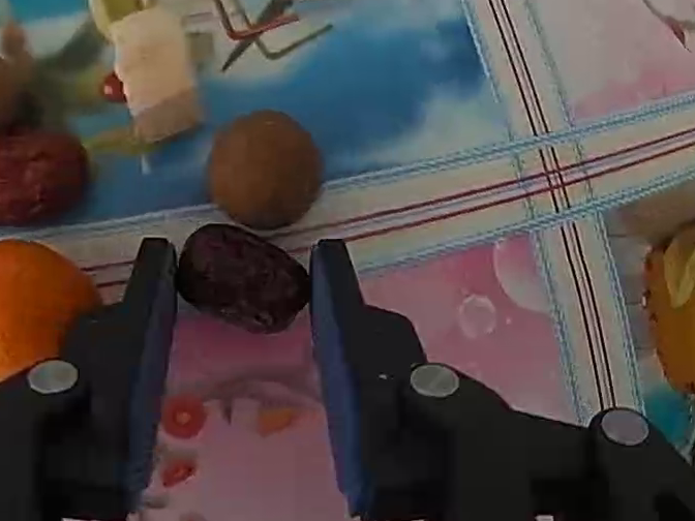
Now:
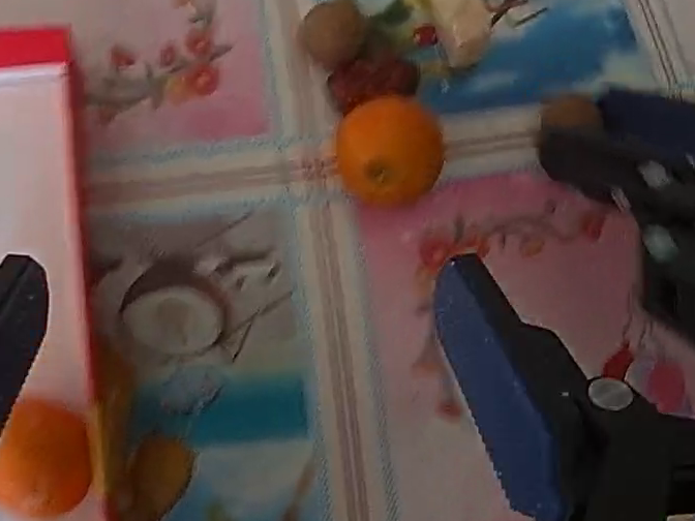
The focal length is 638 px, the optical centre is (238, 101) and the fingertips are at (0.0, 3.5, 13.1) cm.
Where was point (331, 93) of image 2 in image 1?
out of view
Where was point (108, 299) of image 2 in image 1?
out of view
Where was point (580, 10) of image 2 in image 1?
[389, 27]
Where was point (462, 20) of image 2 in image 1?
[145, 71]
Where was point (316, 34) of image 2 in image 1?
out of view
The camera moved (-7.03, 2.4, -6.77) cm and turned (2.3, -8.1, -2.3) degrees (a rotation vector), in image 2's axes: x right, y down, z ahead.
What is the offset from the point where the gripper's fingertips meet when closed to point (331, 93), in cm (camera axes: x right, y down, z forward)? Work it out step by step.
In image 1: out of view, so can't triangulate
Depth by eye ~ 19.5 cm
Right of the camera = (x - centre x) * depth / focal length = (331 - 238) * 19.5 / 638 = 2.8 cm
Down from the camera = (y - centre y) * depth / focal length = (93 - 101) * 19.5 / 638 = -0.2 cm
Offset = (right, down, depth) - fingertips = (2.8, -0.2, 19.5) - (0.0, 3.5, 13.1) = (2.8, -3.7, 6.4) cm
Between the fingers? no
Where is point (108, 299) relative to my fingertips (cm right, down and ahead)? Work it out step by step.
In image 1: out of view, so can't triangulate
Depth by eye ~ 18.3 cm
Right of the camera ~ -3.9 cm
Down from the camera ~ 6.0 cm
Offset = (right, down, depth) - fingertips = (-3.9, 6.0, 18.3) - (0.0, 3.5, 13.1) = (-3.9, 2.5, 5.2) cm
Between the fingers? no
